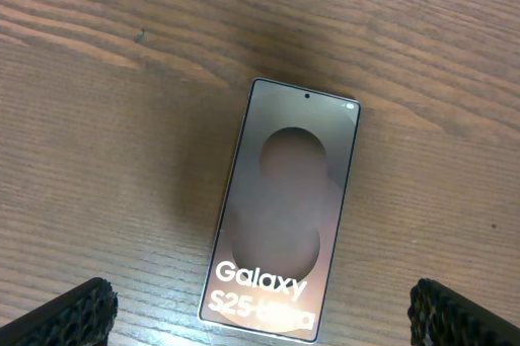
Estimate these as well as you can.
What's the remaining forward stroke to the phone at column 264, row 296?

8.2 centimetres

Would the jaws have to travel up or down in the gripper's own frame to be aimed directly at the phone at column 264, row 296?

down

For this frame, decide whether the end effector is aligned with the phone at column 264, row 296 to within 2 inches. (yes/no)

no

